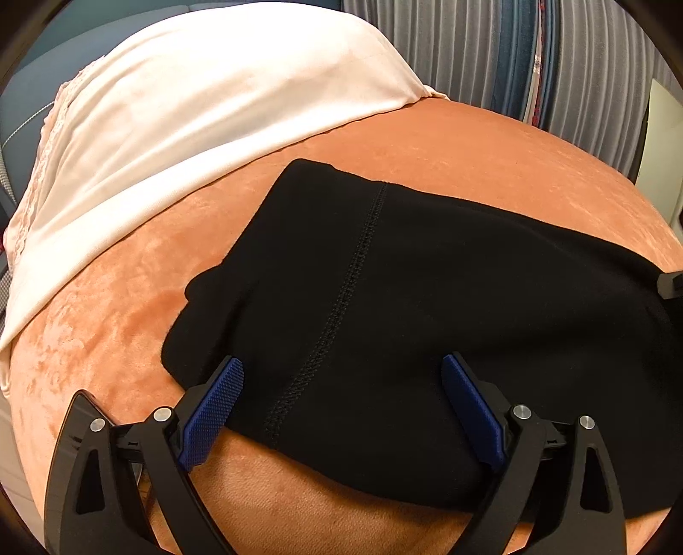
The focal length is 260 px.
Give me the direct distance from point [321, 451] to point [436, 86]. Use millimetres. Answer: 2022
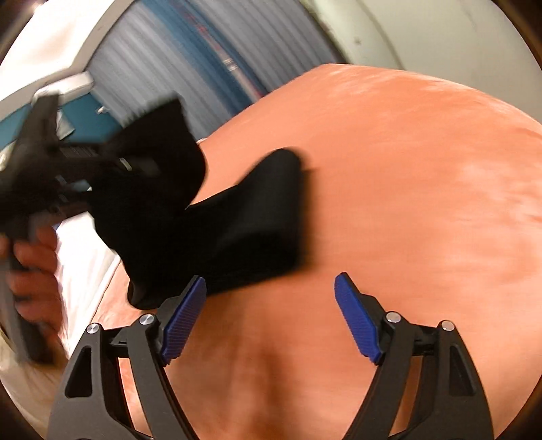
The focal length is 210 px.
Give me the direct distance from point [268, 373] to point [238, 391]. Use millimetres. Answer: 25
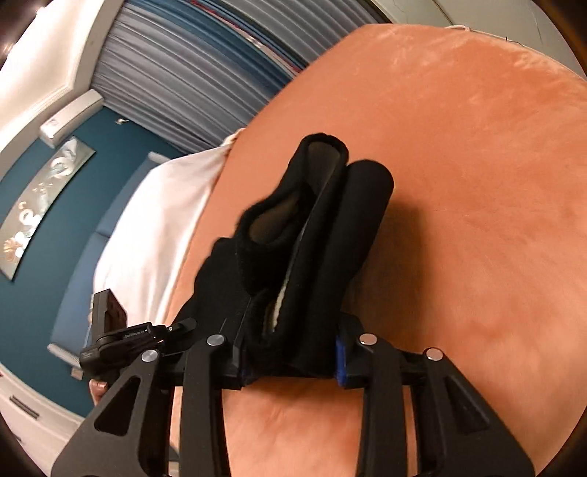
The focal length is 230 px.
Give me the direct distance from point [257, 102] to point [345, 424]. Use millimetres. Answer: 2142
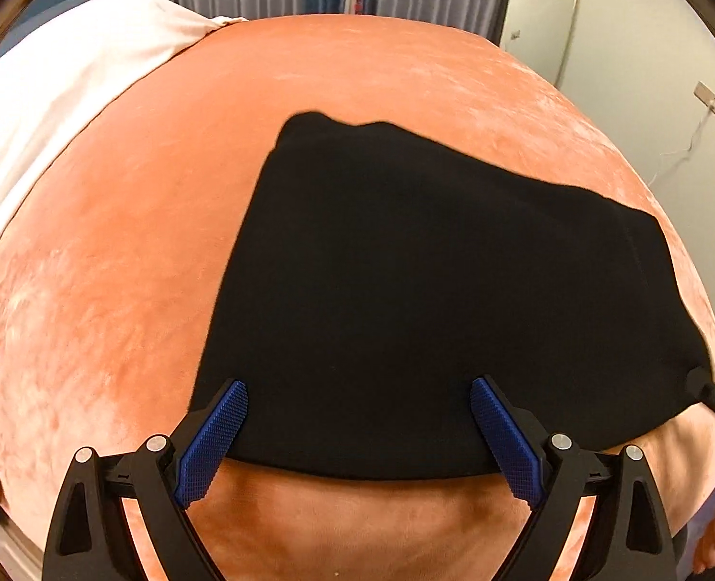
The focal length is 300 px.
Give me the direct distance from point [141, 114] to point [185, 174]. Use millimetres. Answer: 232
